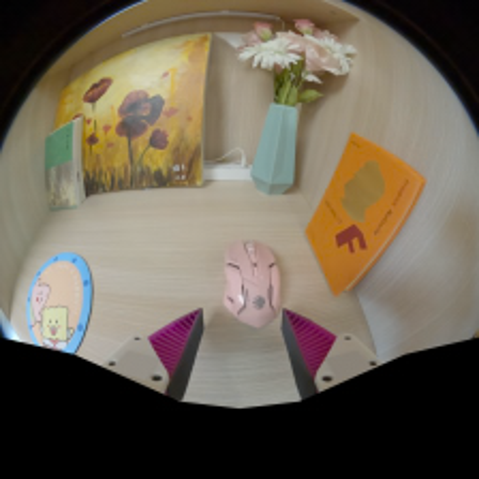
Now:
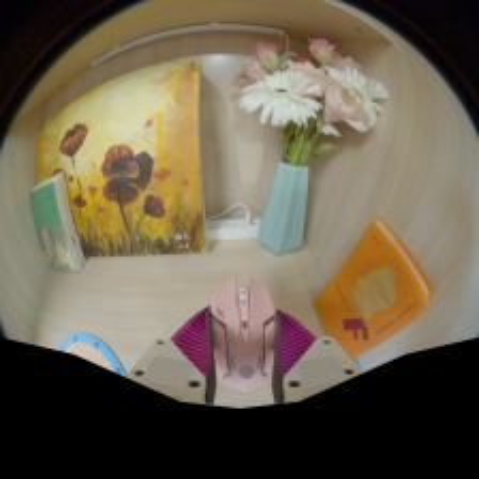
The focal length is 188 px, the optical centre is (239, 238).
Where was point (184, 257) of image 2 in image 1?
[180, 190]
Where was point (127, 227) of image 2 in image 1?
[131, 159]
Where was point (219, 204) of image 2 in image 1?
[217, 149]
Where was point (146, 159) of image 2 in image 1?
[159, 100]
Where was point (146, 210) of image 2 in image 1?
[151, 142]
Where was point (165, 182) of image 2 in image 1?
[172, 118]
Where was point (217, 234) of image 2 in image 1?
[212, 173]
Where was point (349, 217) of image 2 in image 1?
[335, 148]
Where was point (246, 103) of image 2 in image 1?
[242, 55]
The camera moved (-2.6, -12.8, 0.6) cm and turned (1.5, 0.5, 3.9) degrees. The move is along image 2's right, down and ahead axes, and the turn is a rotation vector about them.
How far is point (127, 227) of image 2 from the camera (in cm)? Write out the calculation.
Same point in image 1: (131, 159)
Lens distortion: too large to triangulate
Estimated depth ≈ 33.7 cm
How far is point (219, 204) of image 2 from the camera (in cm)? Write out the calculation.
Same point in image 1: (217, 149)
Lens distortion: too large to triangulate
Estimated depth ≈ 45.4 cm
